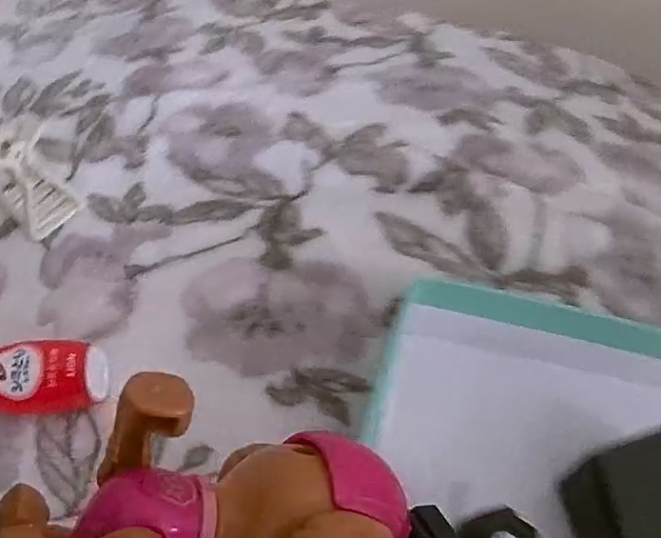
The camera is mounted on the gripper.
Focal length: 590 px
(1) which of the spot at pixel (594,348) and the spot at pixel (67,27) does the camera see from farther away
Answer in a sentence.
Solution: Between the spot at pixel (67,27) and the spot at pixel (594,348), the one that lies farther from the camera is the spot at pixel (67,27).
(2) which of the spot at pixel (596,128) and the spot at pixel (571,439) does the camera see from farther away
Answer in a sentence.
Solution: Between the spot at pixel (571,439) and the spot at pixel (596,128), the one that lies farther from the camera is the spot at pixel (596,128).
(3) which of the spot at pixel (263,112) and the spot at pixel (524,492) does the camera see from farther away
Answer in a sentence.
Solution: Between the spot at pixel (524,492) and the spot at pixel (263,112), the one that lies farther from the camera is the spot at pixel (263,112).
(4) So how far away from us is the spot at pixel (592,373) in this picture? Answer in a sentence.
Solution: Measured from the camera, the spot at pixel (592,373) is 207mm away.
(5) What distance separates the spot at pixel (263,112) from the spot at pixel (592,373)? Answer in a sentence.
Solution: distance from the spot at pixel (263,112) to the spot at pixel (592,373) is roughly 212mm
